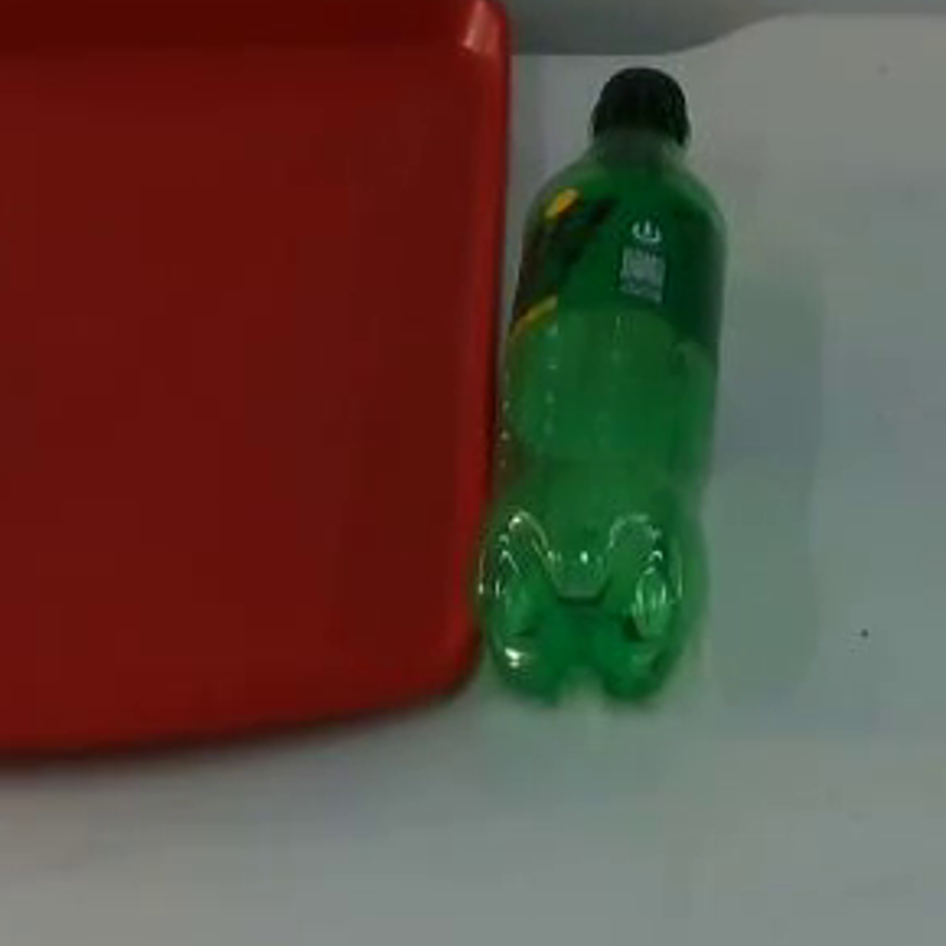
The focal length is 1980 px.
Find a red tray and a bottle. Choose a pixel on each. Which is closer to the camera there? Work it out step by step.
Red tray: at (60, 422), depth ≈ 60.0 cm
Bottle: at (592, 559), depth ≈ 48.1 cm
Comparison: 48.1 < 60.0
Closer to the camera: bottle
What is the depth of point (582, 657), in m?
0.499
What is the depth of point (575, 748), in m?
0.507
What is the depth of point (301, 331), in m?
0.622
